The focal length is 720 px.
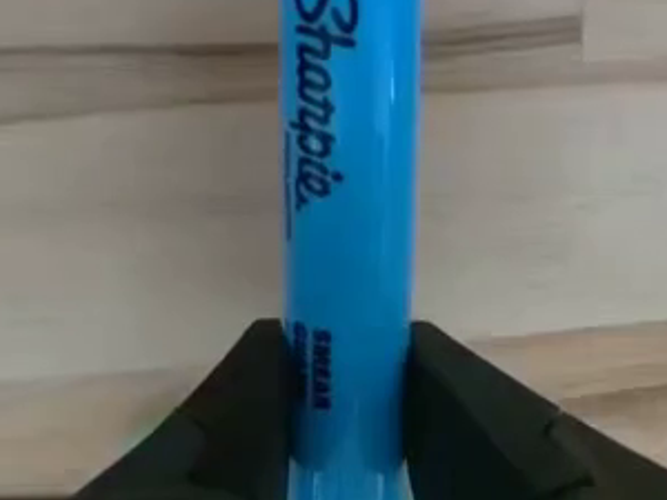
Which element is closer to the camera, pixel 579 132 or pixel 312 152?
pixel 312 152

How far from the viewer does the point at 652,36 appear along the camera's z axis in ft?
0.38

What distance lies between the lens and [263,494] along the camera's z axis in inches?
2.46

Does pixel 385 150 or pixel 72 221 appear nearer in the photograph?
pixel 385 150

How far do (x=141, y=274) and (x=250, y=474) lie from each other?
6.1 cm

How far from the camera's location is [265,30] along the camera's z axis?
0.351 ft

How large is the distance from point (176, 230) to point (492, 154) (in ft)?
0.17

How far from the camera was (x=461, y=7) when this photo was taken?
0.11 meters

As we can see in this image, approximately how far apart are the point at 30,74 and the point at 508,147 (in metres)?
0.07

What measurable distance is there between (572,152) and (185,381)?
7.5cm

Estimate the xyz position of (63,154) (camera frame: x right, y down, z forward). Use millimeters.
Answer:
(-42, -15, 108)

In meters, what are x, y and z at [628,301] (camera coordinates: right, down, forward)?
(0.051, 0.009, 0.130)

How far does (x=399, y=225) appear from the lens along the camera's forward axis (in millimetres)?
87

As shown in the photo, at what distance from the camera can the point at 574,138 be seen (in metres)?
0.12

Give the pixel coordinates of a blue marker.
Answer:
(350, 121)

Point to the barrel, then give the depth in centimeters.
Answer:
[345, 394], 9.0 centimeters

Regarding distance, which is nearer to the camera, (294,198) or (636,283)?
(294,198)

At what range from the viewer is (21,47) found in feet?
0.34

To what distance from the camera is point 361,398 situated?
0.09 meters
